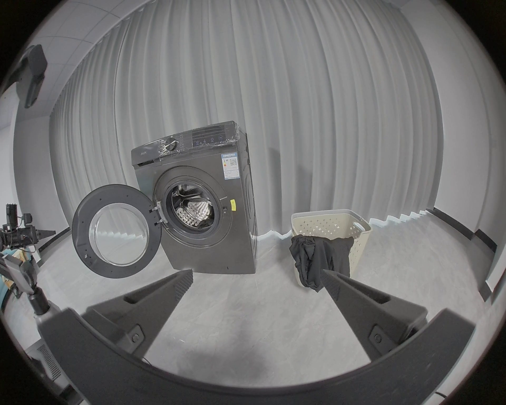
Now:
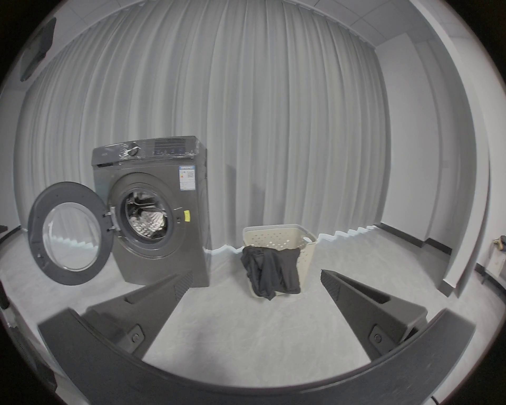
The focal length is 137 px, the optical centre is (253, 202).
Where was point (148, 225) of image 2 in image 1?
[195, 215]
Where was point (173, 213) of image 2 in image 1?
[218, 203]
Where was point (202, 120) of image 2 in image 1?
[237, 104]
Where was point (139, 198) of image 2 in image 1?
[184, 190]
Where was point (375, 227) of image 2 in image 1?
[427, 212]
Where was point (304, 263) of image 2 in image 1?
[356, 254]
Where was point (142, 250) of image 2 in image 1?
[190, 240]
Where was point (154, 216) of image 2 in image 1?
[200, 205]
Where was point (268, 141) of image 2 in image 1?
[311, 118]
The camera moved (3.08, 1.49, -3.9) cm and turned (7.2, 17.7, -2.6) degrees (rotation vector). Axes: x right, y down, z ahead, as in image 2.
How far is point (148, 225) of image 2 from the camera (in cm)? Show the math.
Same point in image 1: (195, 215)
Lens distortion: too large to triangulate
Estimated depth ≈ 82.0 cm
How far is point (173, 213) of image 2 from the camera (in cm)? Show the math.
Same point in image 1: (218, 203)
Lens distortion: too large to triangulate
Estimated depth ≈ 59.8 cm
